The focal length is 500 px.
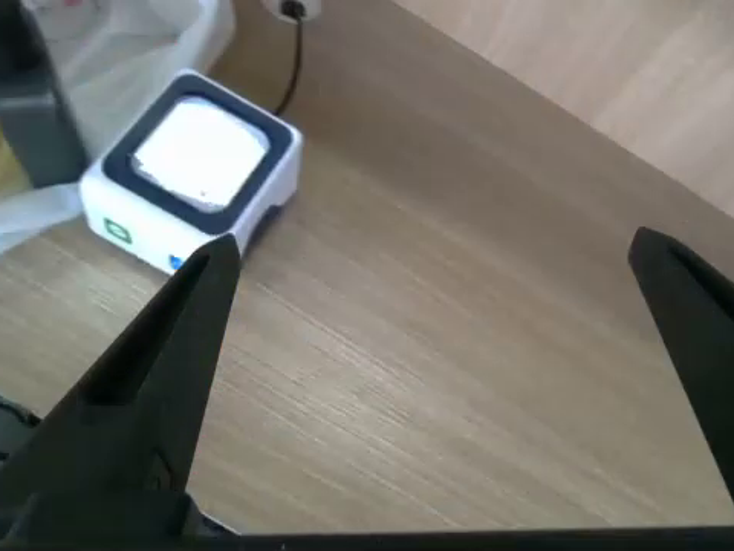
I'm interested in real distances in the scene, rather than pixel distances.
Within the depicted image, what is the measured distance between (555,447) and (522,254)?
0.517ft

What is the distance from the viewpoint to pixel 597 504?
1.133 feet

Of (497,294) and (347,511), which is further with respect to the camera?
(497,294)

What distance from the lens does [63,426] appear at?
0.071 m

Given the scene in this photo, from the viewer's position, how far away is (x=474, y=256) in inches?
15.89

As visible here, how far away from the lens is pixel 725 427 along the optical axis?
8.4 cm

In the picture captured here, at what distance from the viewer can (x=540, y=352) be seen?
384mm

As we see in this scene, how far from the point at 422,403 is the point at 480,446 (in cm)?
5.0

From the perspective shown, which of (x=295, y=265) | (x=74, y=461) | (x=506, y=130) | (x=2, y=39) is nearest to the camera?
(x=74, y=461)

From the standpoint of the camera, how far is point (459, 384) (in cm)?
35.2

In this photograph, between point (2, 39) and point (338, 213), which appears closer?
point (2, 39)

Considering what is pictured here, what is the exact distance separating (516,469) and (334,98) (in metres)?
0.326

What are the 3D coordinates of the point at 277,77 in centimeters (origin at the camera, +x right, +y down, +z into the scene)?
(-7.5, -16.7, 42.2)

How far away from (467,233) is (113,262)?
263mm

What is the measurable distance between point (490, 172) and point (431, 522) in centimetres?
29.4

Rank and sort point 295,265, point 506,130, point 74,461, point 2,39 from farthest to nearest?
point 506,130 > point 295,265 > point 2,39 > point 74,461

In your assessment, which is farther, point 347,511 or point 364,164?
point 364,164

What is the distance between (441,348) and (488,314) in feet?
0.174

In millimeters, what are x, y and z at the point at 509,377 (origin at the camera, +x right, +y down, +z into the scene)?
(107, 76, 367)

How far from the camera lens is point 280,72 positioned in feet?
1.392

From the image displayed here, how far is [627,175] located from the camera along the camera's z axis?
1.662 feet

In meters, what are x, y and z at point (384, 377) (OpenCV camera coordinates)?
(0.012, 0.069, 0.338)

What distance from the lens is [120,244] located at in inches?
13.31
